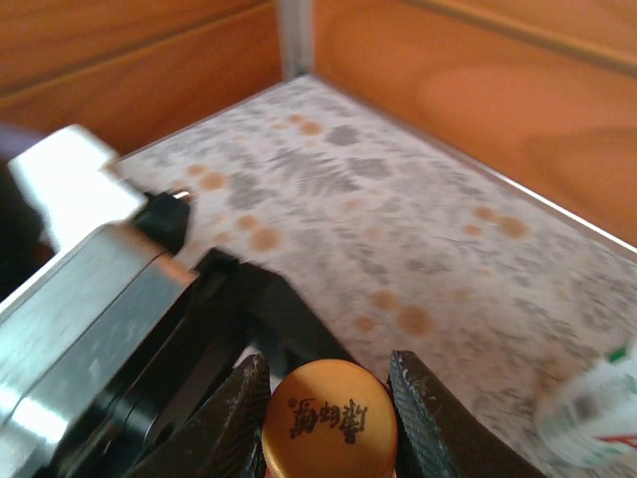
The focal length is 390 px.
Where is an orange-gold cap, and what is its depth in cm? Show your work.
Location: (330, 418)
Opposite edges: (266, 418), (395, 418)
Size in pixels = 395 - 266 = 129 px
Real size ~ 2.7 cm
Depth = focal length * real size / size in pixels = 390 * 2.7 / 129 = 8.2 cm
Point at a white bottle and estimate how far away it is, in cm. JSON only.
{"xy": [587, 420], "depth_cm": 28.7}
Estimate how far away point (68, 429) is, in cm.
6.4
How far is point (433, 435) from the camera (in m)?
0.061
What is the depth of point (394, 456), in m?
0.077
